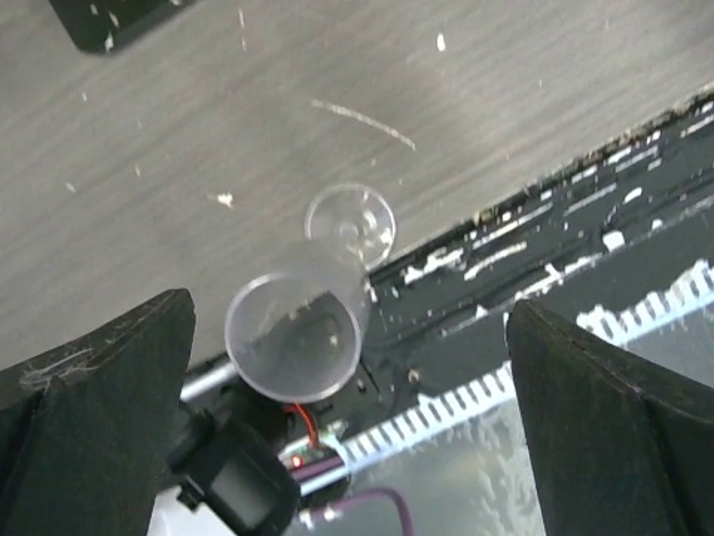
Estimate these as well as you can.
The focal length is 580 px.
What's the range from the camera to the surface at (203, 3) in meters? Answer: 0.395 meters
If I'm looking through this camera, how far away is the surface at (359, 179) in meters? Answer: 0.418 meters
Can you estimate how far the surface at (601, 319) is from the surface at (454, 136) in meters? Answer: 0.171 meters
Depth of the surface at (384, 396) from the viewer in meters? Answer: 0.459 meters
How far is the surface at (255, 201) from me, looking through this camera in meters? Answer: 0.430 meters
